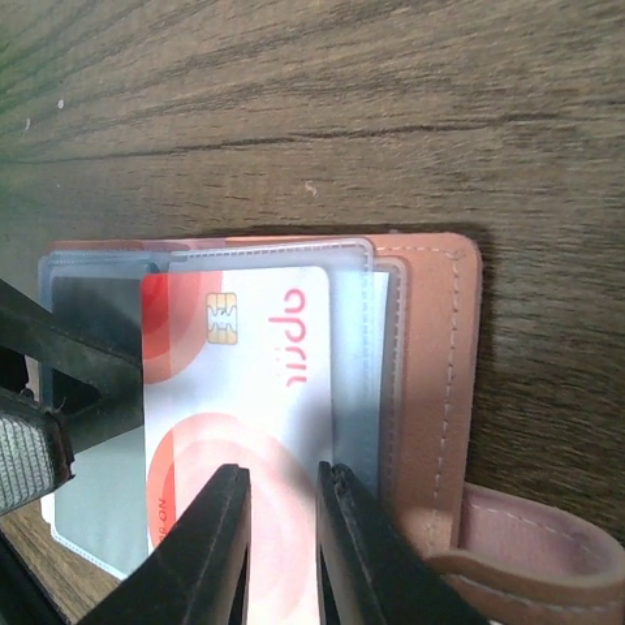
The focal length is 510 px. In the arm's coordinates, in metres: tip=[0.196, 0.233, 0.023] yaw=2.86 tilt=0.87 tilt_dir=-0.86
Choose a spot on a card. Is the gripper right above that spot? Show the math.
Card: at (236, 341)
Spot straight below the gripper: (303, 489)
Error right in the picture: about -0.016 m
Error up in the picture: about 0.028 m
Picture right, in the arm's axes = (cos(yaw), sin(yaw)) = (cos(2.86), sin(2.86)) = (-0.961, 0.278)
Picture up, in the arm's axes = (-sin(yaw), cos(yaw)) = (-0.278, -0.961)
Move = error right * picture right + error up * picture up = -0.016 * (-0.961, 0.278) + 0.028 * (-0.278, -0.961) = (0.008, -0.031) m
Target = tip + move = (0.196, 0.233) + (0.008, -0.031) = (0.204, 0.202) m
Length of the move = sqrt(0.008^2 + (-0.031)^2) = 0.032 m
Lined up (within 0.02 m)? 0.032 >= 0.02, so no
